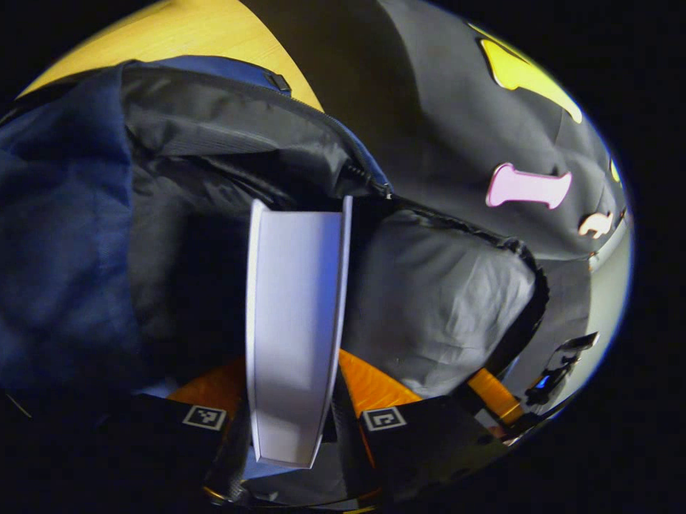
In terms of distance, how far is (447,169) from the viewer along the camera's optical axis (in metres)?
0.471

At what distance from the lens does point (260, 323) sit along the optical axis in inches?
3.19

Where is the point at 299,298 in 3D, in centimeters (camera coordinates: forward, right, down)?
(8.3, -1.6, 1.8)

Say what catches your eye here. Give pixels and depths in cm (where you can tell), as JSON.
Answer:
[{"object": "zipper", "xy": [369, 182]}, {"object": "white book", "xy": [294, 321], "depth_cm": 8.3}, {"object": "schoolbag", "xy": [45, 235]}]

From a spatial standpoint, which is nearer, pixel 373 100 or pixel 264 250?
pixel 264 250

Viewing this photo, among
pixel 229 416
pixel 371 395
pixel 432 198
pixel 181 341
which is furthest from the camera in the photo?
pixel 432 198

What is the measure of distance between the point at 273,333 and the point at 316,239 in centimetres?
4.5

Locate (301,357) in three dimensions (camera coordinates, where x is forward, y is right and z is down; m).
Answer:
(0.083, -0.015, 0.046)

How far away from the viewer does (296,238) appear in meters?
0.083

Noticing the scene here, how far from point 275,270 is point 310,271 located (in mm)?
13

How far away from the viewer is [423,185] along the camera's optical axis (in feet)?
1.873

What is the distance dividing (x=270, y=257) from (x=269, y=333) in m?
0.035

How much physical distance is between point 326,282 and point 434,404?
0.069m

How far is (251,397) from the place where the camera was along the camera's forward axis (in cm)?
7.5

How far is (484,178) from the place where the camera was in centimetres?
46.1

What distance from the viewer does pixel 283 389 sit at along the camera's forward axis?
8.1 centimetres

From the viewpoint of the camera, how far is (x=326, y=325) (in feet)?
0.277

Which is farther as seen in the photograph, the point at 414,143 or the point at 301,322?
the point at 414,143
